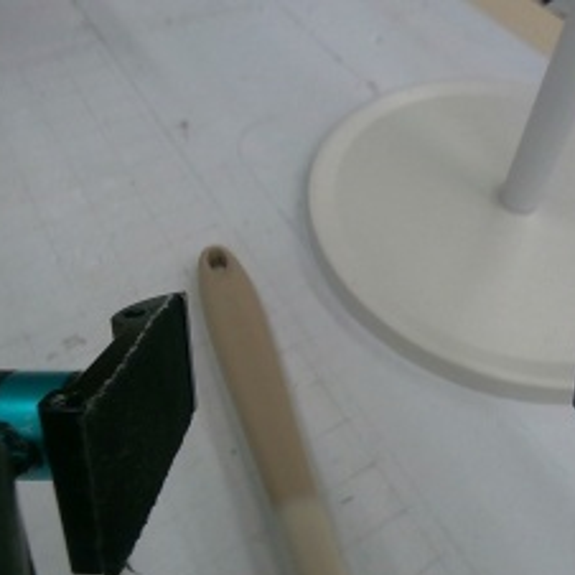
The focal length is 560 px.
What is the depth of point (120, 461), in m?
0.074
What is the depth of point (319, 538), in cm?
18.1
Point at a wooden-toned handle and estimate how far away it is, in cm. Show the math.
Position in the image: (240, 334)
Opposite edges: (247, 438), (296, 423)
Span in the image = sqrt((296 - 247)**2 + (438 - 423)**2) = 51 px
Actual span ~ 1.8 cm
Distance from the camera = focal length * actual span / span in the image = 560 * 1.8 / 51 = 19.8 cm
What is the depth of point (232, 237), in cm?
26.2
